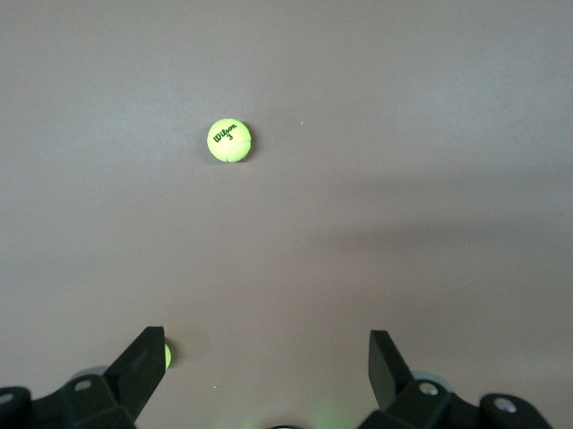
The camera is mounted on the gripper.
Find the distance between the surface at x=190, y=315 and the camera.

64.7 centimeters.

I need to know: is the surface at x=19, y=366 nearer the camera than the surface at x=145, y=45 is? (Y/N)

N.

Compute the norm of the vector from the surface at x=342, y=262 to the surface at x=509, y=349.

37.6 centimeters.

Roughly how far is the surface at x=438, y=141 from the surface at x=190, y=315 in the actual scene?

54.5 centimeters.

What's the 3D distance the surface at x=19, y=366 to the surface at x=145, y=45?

64.4 centimeters.

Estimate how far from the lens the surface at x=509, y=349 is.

66.7 centimeters.

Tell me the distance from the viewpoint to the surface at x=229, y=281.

63.5 centimeters.

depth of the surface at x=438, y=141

59.5 centimeters.

